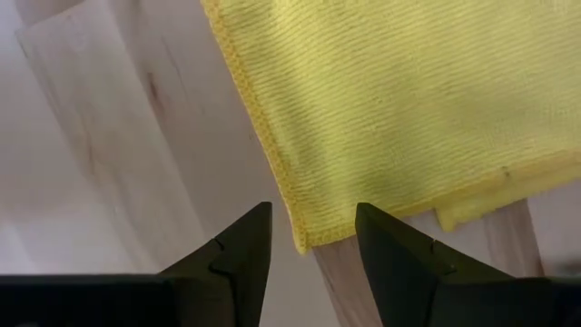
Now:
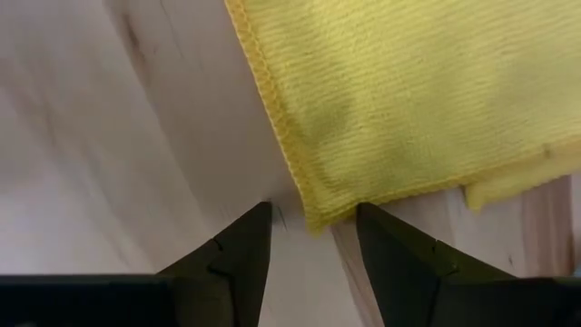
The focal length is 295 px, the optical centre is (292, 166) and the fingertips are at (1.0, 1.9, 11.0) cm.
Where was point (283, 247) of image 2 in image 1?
[274, 266]
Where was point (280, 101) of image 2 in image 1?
[272, 137]
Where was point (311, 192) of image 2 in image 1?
[298, 212]
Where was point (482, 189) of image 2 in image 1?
[452, 211]
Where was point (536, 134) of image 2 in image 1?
[492, 159]
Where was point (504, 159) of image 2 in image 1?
[467, 181]
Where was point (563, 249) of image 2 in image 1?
[533, 271]
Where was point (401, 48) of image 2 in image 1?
[364, 92]
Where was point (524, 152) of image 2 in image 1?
[484, 174]
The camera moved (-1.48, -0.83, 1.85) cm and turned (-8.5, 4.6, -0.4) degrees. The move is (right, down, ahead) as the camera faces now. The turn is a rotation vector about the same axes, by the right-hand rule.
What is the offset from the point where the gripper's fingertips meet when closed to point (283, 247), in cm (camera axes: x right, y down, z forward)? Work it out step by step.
Match in image 1: (274, 266)
Lens distortion: small
With the camera's turn undone = (274, 266) rotated by (8.5, -4.6, 0.4) degrees = (251, 220)
Parallax in x = 251 − 283 = -32 px
Pixels from centre = 251 − 292 = -41 px
Depth = (focal length × move right − pixels from centre × move ahead) ÷ parallax = (295 × (-1.48) − (-41) × 1.85) ÷ (-32) = (-436.6 − (-75.85)) ÷ (-32) = -360.75 ÷ (-32) = 11.3 cm
Right of the camera = (x − centre x) × depth ÷ focal length = (283 − 292) × 11.3 ÷ 295 = -0.3 cm
Down from the camera = (y − centre y) × depth ÷ focal length = (247 − 166) × 11.3 ÷ 295 = 3.1 cm
From the fingertips = (right, down, depth) − fingertips = (-0.3, 3.1, 11.3) − (1.0, 1.9, 11.0) = (-1.3, 1.2, 0.3) cm
Between the fingers? maybe
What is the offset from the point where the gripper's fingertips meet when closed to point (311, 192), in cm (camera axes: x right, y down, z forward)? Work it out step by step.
Match in image 1: (298, 212)
Lens distortion: small
With the camera's turn undone = (298, 212) rotated by (8.5, -4.6, 0.4) degrees = (274, 168)
Parallax in x = 274 − 311 = -37 px
Pixels from centre = 274 − 292 = -18 px
Depth = (focal length × move right − pixels from centre × move ahead) ÷ parallax = (295 × (-1.48) − (-18) × 1.85) ÷ (-37) = (-436.6 − (-33.3)) ÷ (-37) = -403.3 ÷ (-37) = 10.9 cm
Right of the camera = (x − centre x) × depth ÷ focal length = (311 − 292) × 10.9 ÷ 295 = 0.7 cm
Down from the camera = (y − centre y) × depth ÷ focal length = (192 − 166) × 10.9 ÷ 295 = 1.0 cm
From the fingertips = (right, down, depth) − fingertips = (0.7, 1.0, 10.9) − (1.0, 1.9, 11.0) = (-0.3, -0.9, -0.1) cm
Between the fingers? yes
